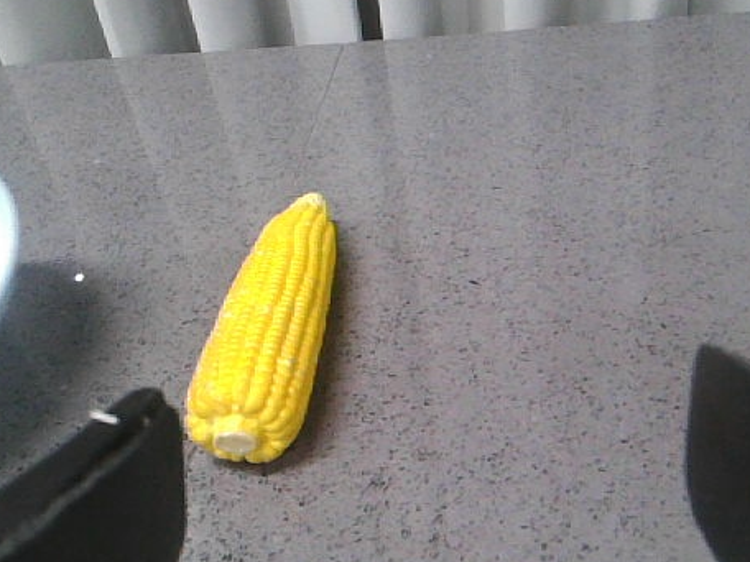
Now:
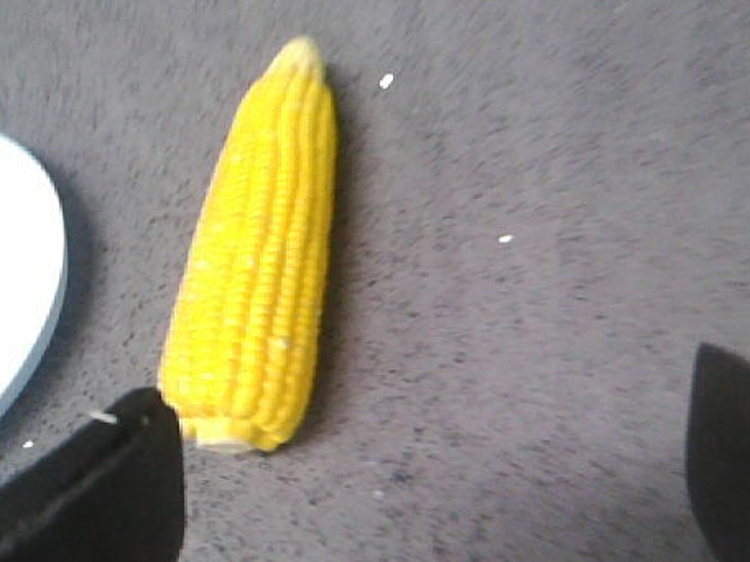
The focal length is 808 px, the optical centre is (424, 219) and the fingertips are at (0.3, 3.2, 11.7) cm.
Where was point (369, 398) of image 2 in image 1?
[352, 432]
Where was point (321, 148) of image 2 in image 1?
[325, 252]
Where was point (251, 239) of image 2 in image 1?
[268, 296]
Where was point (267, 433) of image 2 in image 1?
[269, 437]
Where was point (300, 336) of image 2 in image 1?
[301, 363]
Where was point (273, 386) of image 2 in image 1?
[279, 391]
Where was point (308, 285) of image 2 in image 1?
[309, 333]
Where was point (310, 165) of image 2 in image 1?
[316, 259]
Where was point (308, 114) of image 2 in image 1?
[316, 230]
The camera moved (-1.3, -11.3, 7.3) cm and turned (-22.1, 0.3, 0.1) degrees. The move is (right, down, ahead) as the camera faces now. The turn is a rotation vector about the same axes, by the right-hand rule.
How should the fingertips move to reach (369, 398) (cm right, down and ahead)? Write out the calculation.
Match in image 1: (352, 432)
Lens distortion: small
Corrected for the turn = (352, 432) rotated by (22.1, -0.3, -0.1) degrees = (350, 115)
Parallax in y = 115 - 398 = -283 px
Pixels from centre = 115 - 219 = -104 px
Depth = (focal length * move down - pixels from centre * move ahead) / parallax = (808 * (-11.3) - (-104) * 7.3) / (-283) = (-9130.4 - (-759.2)) / (-283) = -8371.2 / (-283) = 29.6 cm
Right of the camera = (x - centre x) * depth / focal length = (369 - 424) * 29.6 / 808 = -2.0 cm
Down from the camera = (y - centre y) * depth / focal length = (398 - 219) * 29.6 / 808 = 6.6 cm
Offset = (right, down, depth) - fingertips = (-2.0, 6.6, 29.6) - (0.3, 3.2, 11.7) = (-2.3, 3.4, 17.9) cm
Between the fingers? no
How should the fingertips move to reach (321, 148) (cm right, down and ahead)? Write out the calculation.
Match in image 1: (325, 252)
Lens distortion: small
Corrected for the turn = (325, 252) rotated by (22.1, -0.3, -0.1) degrees = (314, -71)
Parallax in y = -71 - 148 = -219 px
Pixels from centre = -71 - 219 = -290 px
Depth = (focal length * move down - pixels from centre * move ahead) / parallax = (808 * (-11.3) - (-290) * 7.3) / (-219) = (-9130.4 - (-2117)) / (-219) = -7013.4 / (-219) = 32.0 cm
Right of the camera = (x - centre x) * depth / focal length = (321 - 424) * 32.0 / 808 = -4.1 cm
Down from the camera = (y - centre y) * depth / focal length = (148 - 219) * 32.0 / 808 = -2.8 cm
Offset = (right, down, depth) - fingertips = (-4.1, -2.8, 32.0) - (0.3, 3.2, 11.7) = (-4.4, -6.0, 20.3) cm
Between the fingers? no
